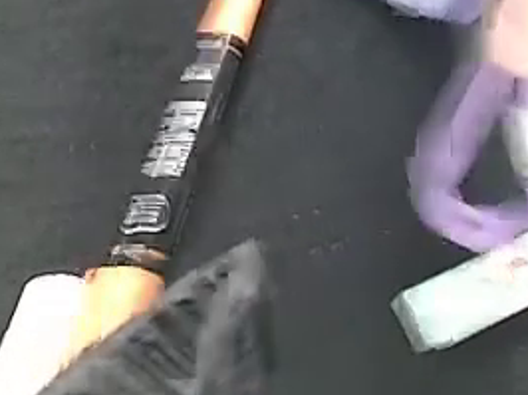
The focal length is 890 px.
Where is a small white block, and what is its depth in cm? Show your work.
Location: (515, 278)
Edge pixels: (499, 249), (527, 309)
Apparent span = √((527 - 499)² + (309 - 249)²) = 66 px
Actual span ≈ 1.7 cm
Distance = focal length · actual span / apparent span = 890 · 1.7 / 66 = 22.9 cm
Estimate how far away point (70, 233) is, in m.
0.24
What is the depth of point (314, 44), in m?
0.27
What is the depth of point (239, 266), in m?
0.13
